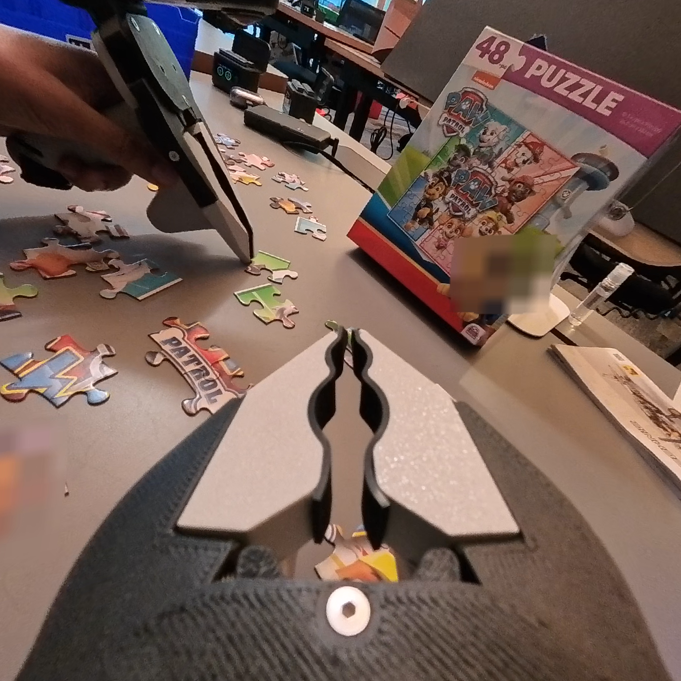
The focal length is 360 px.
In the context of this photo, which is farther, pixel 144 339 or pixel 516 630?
pixel 144 339

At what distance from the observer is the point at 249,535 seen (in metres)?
0.062

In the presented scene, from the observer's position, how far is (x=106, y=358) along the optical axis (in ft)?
0.668

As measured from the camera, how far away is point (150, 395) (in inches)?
7.67

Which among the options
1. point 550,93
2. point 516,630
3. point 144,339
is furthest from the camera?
point 550,93

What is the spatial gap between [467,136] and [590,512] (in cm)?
32.0

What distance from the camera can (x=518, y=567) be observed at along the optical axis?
5.6 cm

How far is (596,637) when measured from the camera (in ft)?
0.154

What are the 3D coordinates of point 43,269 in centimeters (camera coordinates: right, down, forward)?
(-18.7, -4.4, 23.5)

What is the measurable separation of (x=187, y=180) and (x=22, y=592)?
0.226m

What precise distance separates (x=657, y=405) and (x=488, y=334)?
21.9 centimetres

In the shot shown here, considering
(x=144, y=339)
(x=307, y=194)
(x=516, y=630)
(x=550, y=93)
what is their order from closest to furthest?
(x=516, y=630) < (x=144, y=339) < (x=550, y=93) < (x=307, y=194)

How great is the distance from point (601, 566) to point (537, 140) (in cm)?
33.5

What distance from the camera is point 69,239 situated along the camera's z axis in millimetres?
264

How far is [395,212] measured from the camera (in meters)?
0.363

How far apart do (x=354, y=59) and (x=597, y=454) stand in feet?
7.556

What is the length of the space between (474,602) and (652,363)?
0.579 metres

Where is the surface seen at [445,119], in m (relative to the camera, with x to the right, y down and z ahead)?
(0.097, -0.202, 0.341)

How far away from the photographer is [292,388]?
0.323ft

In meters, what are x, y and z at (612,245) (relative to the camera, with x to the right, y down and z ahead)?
(0.245, -0.085, 0.322)

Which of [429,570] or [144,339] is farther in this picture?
[144,339]

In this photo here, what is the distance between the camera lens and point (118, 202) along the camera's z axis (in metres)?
0.319
